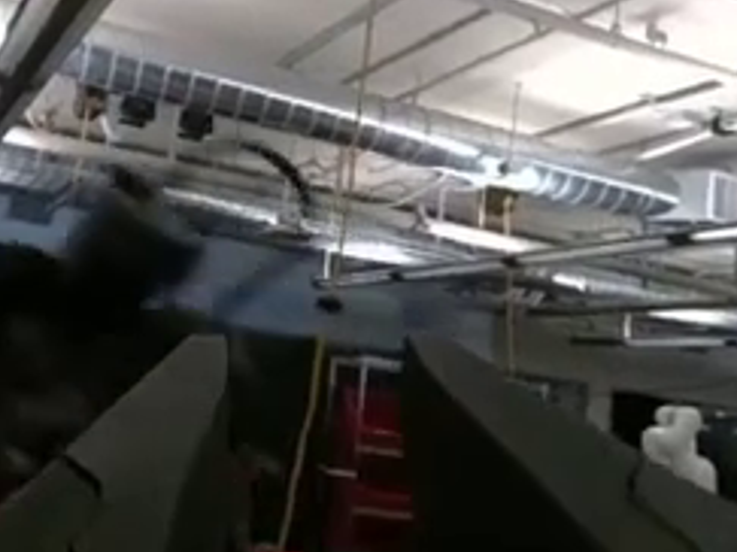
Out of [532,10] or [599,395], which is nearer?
[532,10]

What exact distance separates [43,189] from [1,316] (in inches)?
195.65

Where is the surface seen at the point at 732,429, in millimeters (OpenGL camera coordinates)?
(2040, -861, -6045)

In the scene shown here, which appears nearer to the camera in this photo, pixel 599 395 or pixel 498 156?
pixel 498 156

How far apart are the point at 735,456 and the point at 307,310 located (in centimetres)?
256.1

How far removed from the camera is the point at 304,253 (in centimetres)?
561.1

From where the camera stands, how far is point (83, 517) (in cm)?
6.4

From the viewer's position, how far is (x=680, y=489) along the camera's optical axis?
0.074m

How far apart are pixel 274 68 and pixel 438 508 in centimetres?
446.4

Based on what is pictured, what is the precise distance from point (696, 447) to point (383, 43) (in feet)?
6.668

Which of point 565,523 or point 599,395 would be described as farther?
point 599,395

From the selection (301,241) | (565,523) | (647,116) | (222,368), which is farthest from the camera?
(301,241)

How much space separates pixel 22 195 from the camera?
5211 mm

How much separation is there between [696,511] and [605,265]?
610.8 cm

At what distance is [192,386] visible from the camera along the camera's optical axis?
0.089 metres

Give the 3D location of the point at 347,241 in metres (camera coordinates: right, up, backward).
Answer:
(-0.141, 0.203, -5.628)

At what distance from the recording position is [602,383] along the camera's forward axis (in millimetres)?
5971

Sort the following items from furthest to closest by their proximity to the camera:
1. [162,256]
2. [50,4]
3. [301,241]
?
1. [301,241]
2. [50,4]
3. [162,256]

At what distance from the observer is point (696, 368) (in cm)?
616.0

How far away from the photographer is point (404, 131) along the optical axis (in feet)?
15.401

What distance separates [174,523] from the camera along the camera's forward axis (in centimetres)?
6.6

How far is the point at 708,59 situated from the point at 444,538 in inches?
175.85

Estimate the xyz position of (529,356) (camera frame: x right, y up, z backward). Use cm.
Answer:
(89.7, -45.4, -592.7)
